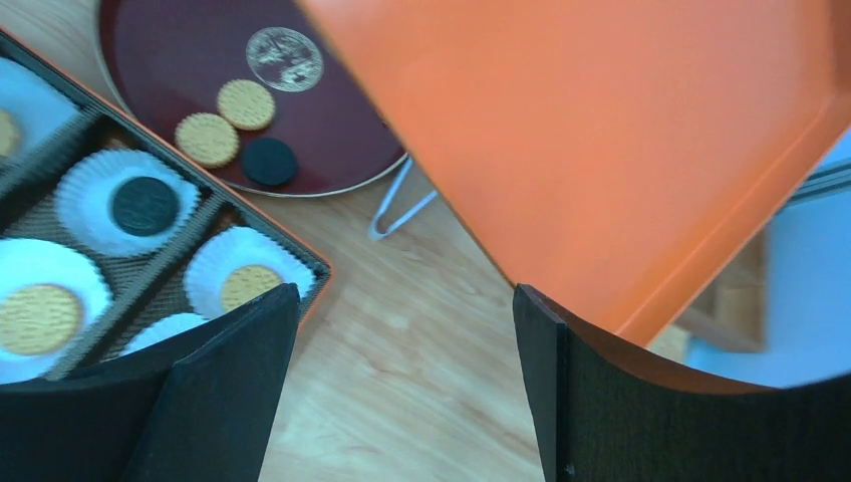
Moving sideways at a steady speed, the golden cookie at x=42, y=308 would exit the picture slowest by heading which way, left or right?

Right

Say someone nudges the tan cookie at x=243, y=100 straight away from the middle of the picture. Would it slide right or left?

Left

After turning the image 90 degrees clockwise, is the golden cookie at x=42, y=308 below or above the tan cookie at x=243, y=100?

Above

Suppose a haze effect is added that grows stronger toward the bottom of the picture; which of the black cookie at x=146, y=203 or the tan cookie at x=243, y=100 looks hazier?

The black cookie

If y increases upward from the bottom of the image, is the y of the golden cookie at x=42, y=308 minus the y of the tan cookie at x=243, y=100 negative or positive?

Negative

